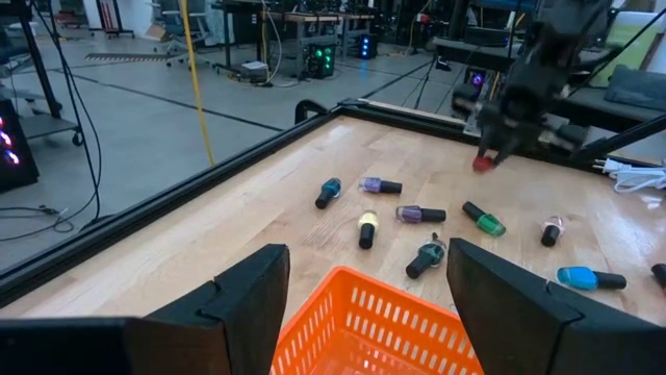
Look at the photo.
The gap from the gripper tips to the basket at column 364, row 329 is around 18.7 cm.
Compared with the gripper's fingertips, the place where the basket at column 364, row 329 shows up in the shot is lower.
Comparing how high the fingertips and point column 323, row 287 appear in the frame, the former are higher.
